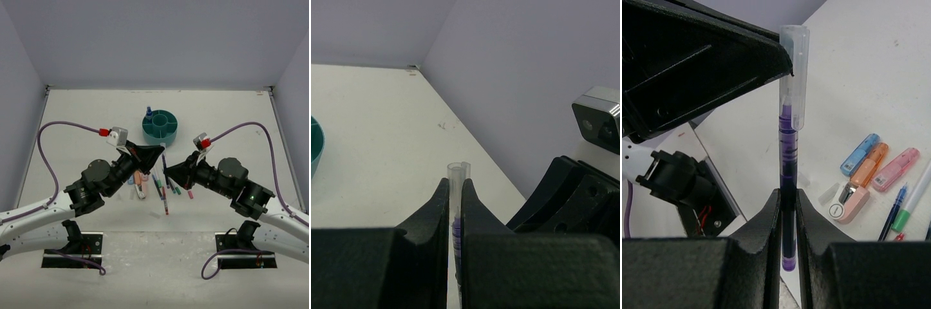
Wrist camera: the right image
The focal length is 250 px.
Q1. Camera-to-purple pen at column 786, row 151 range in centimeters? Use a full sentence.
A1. The z-distance from the camera to the purple pen at column 786, row 151 is 12.4 cm.

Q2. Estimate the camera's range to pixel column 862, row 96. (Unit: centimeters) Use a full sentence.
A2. The distance from the camera to pixel column 862, row 96 is 47.9 cm.

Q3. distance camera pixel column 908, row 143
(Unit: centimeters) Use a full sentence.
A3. The scene depth at pixel column 908, row 143 is 38.8 cm.

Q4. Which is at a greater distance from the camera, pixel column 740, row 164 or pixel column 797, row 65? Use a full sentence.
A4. Comparing pixel column 740, row 164 with pixel column 797, row 65, the object at greater depth is pixel column 740, row 164.

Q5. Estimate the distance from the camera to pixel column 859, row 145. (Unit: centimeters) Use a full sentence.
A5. The range from the camera to pixel column 859, row 145 is 42.1 cm.

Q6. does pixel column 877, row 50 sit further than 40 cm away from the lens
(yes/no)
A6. Yes

